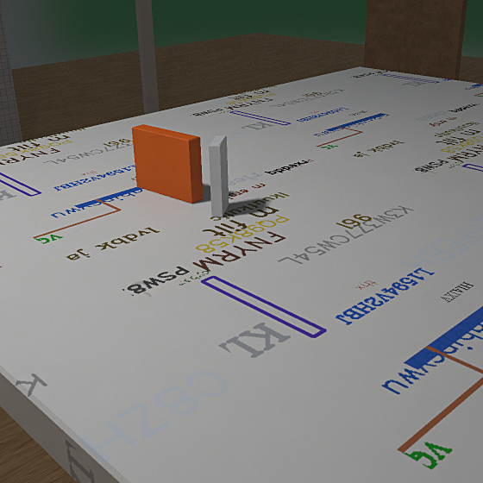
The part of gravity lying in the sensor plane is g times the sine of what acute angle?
Roughly 66 deg.
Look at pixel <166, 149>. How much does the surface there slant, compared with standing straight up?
Roughly 0 deg.
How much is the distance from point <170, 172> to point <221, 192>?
Roughly 2.4 inches.
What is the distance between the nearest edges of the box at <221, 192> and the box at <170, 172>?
Roughly 0.7 inches.
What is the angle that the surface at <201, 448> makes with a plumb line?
Roughly 90 deg.
